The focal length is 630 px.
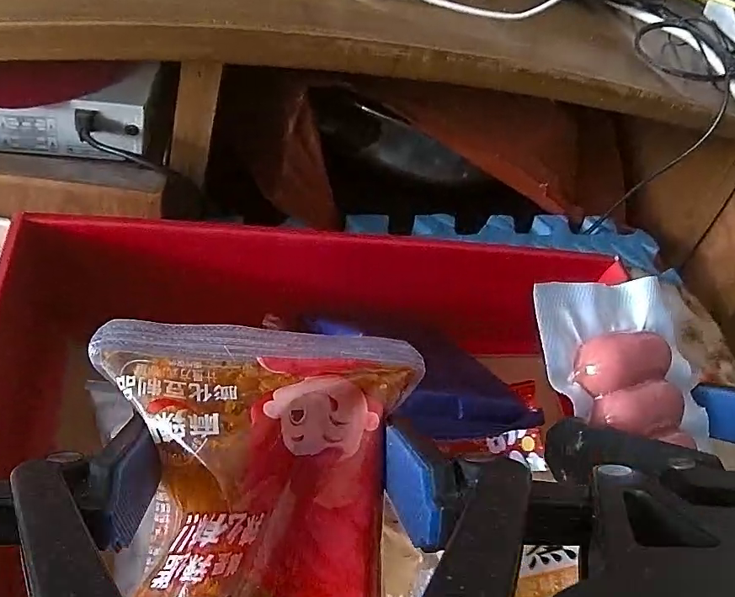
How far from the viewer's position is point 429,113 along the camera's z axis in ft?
1.29

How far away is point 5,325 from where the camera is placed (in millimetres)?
195

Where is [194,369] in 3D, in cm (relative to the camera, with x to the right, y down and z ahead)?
(-3.7, 1.6, 13.3)

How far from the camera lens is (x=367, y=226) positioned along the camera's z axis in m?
0.39

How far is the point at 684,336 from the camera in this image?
38.3 centimetres

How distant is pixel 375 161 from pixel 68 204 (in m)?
0.23

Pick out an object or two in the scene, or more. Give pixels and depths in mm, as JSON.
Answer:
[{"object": "orange-red snack packet", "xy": [269, 458], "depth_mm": 133}, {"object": "red box", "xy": [244, 256], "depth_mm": 251}]

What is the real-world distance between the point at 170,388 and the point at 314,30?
0.19m

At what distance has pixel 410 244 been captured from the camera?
269 mm

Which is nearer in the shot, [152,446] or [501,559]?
[501,559]

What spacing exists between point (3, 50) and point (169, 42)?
2.81 inches

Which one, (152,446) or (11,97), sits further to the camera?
(11,97)

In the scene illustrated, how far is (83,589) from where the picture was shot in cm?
6.2

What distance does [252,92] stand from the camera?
0.36 meters

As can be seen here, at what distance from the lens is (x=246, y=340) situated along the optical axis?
142mm

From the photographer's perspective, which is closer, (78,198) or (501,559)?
(501,559)

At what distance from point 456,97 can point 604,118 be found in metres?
0.23

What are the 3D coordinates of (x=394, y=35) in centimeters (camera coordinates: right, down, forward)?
(1.5, -12.0, 27.1)
